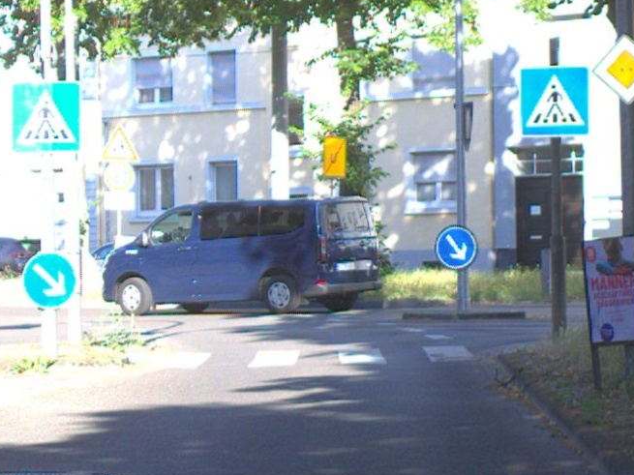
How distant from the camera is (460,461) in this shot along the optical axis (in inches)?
855

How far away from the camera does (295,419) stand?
2606cm

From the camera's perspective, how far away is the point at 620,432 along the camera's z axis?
74.7ft

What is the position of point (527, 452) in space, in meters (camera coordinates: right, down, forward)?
(1.42, 1.45, 22.58)

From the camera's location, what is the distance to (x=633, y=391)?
26.8 m

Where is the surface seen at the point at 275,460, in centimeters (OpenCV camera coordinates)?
(-27, 142, 2115)

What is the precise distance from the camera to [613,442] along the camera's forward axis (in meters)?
22.1

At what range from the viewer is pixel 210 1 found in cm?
7241

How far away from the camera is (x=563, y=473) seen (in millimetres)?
20752

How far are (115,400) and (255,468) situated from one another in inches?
293

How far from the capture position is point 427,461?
21439 millimetres

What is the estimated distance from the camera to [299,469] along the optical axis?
68.0 feet

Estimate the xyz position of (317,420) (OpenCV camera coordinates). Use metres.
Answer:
(0.00, 1.42, 26.08)
